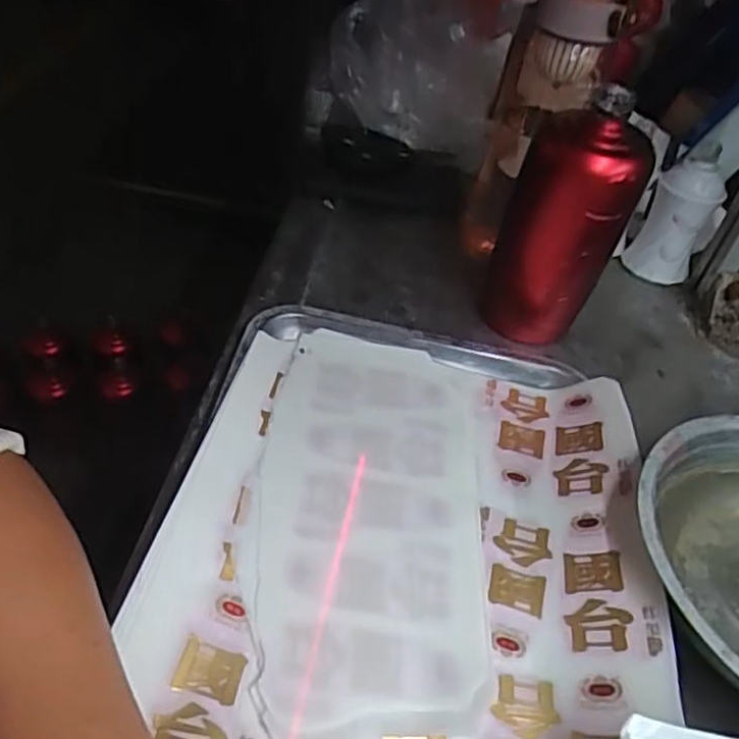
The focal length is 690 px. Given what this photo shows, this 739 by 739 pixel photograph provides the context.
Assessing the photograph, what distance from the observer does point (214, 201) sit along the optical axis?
1137 mm

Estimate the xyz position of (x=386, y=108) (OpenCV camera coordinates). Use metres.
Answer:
(0.016, -0.257, 0.683)

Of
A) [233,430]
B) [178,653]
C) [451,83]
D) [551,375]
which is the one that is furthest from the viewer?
[451,83]

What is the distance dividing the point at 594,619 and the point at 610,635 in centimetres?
1.1

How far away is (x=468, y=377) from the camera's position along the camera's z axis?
20.05 inches

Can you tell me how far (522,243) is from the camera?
0.543 metres

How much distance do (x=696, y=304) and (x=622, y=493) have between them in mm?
269

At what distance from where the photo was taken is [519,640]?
369 millimetres

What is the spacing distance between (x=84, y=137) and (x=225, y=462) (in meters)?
1.119

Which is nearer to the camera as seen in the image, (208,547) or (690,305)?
(208,547)

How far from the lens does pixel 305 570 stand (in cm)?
37.7

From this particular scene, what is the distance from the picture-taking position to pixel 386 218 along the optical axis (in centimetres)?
66.4

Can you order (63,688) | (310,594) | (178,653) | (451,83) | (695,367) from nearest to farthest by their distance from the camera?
(63,688) < (178,653) < (310,594) < (695,367) < (451,83)

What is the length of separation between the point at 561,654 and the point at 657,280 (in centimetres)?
39.3

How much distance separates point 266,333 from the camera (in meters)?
0.496

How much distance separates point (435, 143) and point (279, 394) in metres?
0.464

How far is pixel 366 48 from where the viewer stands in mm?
757

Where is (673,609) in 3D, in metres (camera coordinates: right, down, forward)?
(0.155, 0.123, 0.361)

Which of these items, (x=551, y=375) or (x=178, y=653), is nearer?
(x=178, y=653)

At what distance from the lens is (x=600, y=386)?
491 millimetres

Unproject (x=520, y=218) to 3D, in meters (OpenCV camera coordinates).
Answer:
(0.116, -0.117, 0.544)

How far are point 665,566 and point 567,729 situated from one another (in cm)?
9.5

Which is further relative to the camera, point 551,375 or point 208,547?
point 551,375
